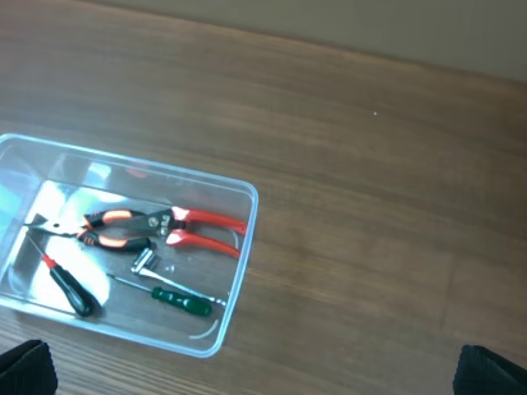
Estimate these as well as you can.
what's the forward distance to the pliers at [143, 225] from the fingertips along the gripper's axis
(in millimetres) 389 mm
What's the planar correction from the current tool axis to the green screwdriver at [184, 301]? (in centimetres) 8.3 cm left, then 22.4 cm down
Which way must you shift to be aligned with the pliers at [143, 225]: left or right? Left
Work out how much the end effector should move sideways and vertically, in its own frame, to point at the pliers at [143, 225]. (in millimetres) 140 mm left, then 160 mm down
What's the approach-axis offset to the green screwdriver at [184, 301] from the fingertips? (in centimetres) 32.2 cm
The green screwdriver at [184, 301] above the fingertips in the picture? Yes
